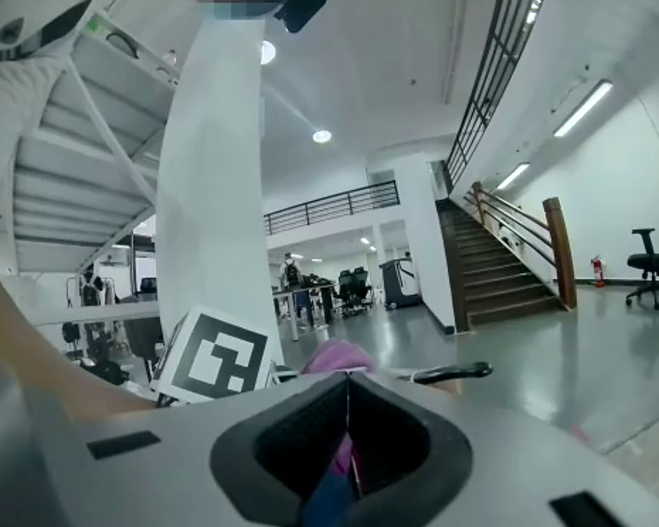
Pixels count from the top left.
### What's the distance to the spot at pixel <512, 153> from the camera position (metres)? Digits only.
2.60

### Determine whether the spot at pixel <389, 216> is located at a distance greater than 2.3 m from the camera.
Yes.

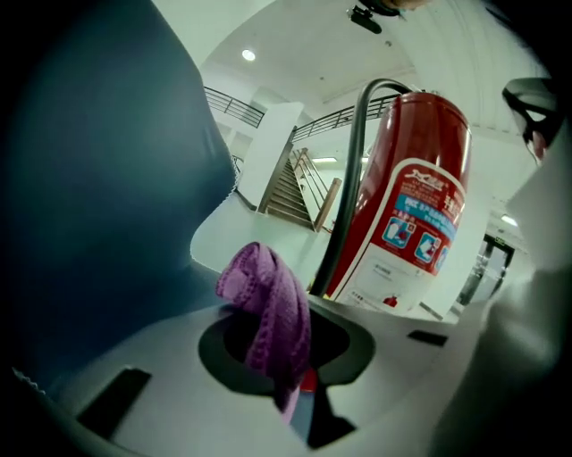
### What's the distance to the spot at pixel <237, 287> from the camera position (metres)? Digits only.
0.08

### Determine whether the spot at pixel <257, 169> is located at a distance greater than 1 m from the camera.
Yes.

